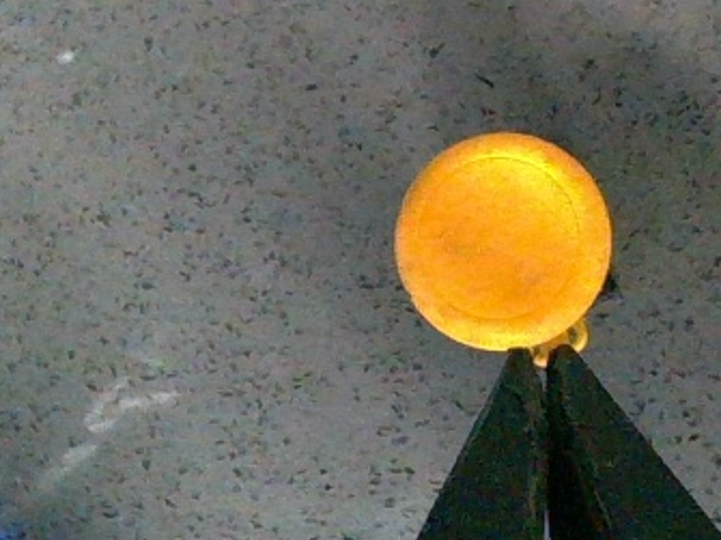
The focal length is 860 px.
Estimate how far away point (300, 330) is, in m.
0.222
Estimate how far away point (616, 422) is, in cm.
8.4
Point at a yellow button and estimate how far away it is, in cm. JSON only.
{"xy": [504, 229], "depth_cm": 14.1}
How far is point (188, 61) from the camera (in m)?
0.240
